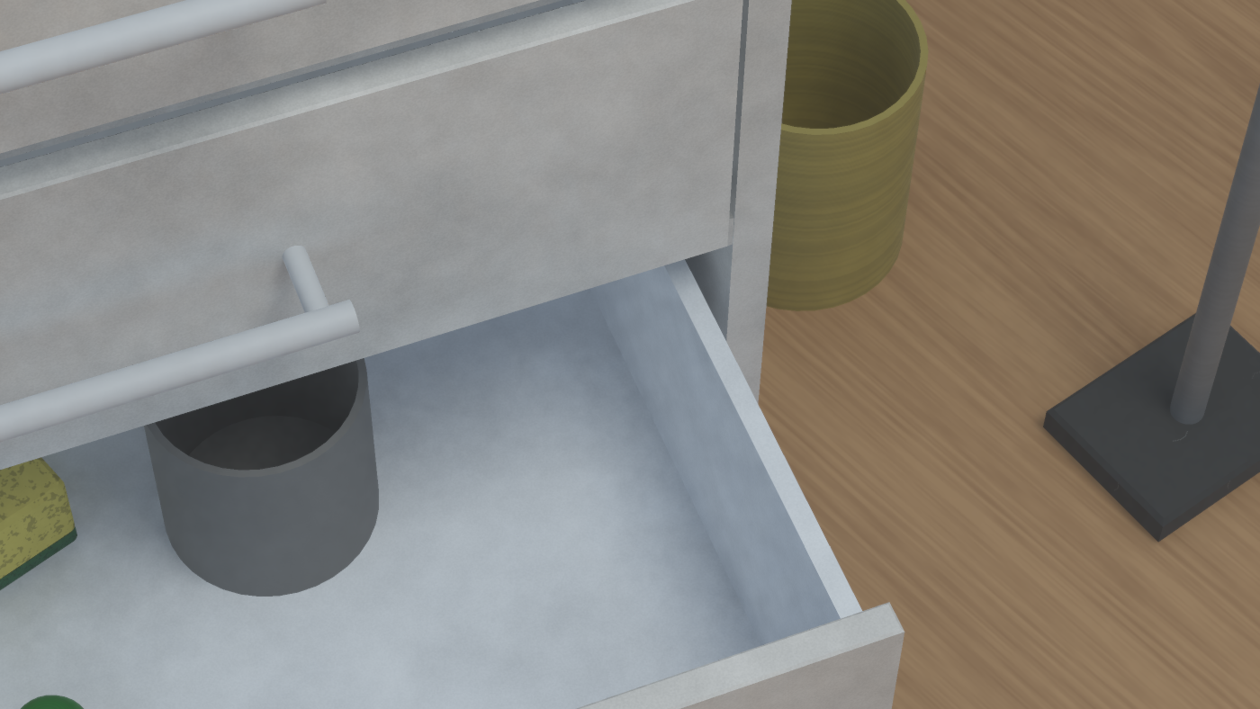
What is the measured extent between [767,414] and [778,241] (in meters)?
0.069

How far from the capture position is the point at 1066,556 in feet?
3.882

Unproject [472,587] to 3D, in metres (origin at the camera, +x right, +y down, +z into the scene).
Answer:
(-0.060, 0.088, 1.151)

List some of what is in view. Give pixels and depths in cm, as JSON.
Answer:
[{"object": "mug", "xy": [274, 507], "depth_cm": 109.8}]

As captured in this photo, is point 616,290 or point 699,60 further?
point 616,290

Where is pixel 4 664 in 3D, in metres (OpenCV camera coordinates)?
(-0.232, 0.115, 1.129)

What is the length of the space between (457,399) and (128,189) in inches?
12.10

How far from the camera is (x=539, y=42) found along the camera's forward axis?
3.056 ft

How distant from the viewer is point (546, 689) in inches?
44.32

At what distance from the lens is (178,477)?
1.096 meters

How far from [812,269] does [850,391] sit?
5.2cm

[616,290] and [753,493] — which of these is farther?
[616,290]

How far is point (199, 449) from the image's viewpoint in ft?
3.872

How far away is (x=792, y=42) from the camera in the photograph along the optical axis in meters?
1.243

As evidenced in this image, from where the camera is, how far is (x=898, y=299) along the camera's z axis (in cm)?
125.4

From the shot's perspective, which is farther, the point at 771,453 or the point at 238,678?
the point at 238,678

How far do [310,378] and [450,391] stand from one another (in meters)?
0.064

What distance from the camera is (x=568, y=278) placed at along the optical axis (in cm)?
103.4
